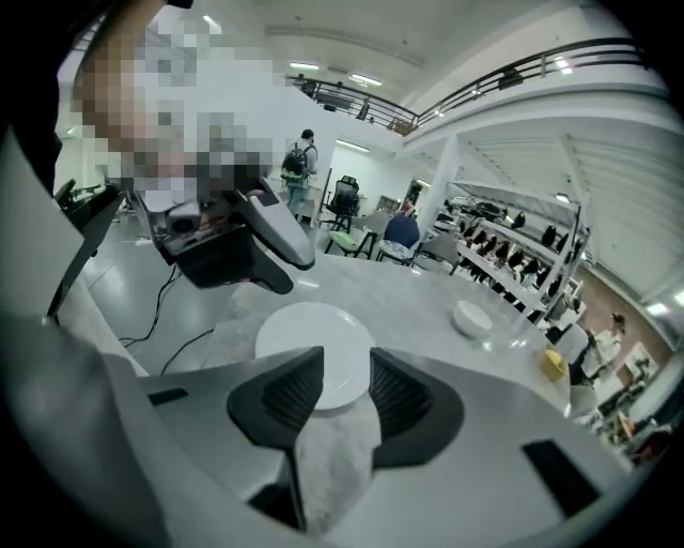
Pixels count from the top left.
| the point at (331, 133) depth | 2.64 meters |
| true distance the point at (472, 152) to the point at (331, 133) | 2.77 meters |
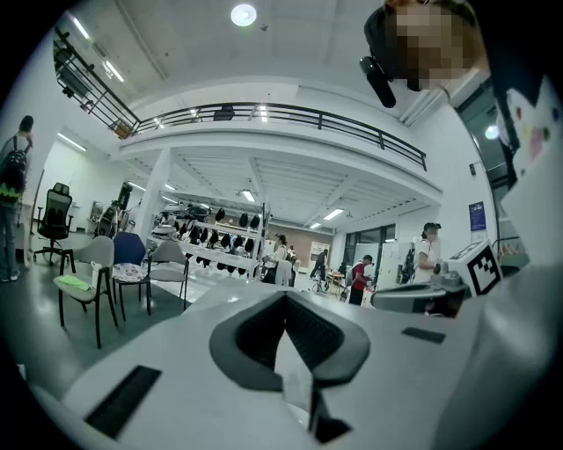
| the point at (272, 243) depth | 5.25 meters |
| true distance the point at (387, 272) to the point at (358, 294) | 0.87 meters |
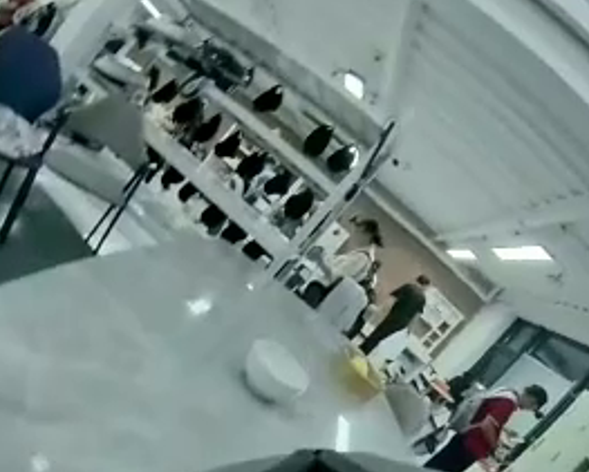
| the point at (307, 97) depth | 2.26 meters |
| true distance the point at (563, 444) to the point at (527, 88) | 2.87 meters |
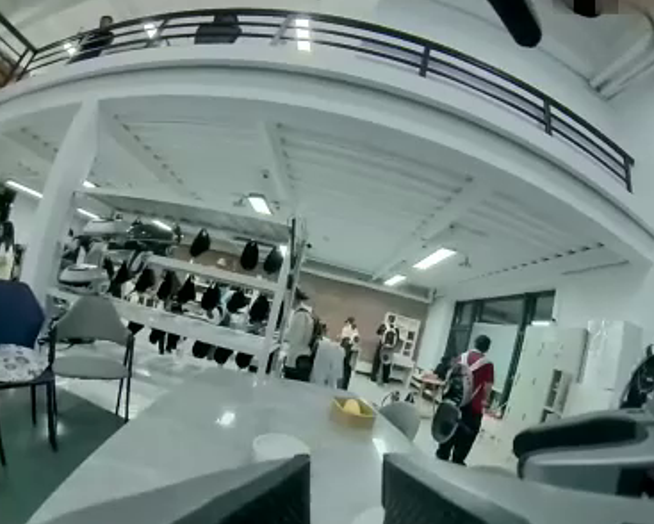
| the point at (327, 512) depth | 0.29 meters |
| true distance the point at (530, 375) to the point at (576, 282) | 1.33 meters |
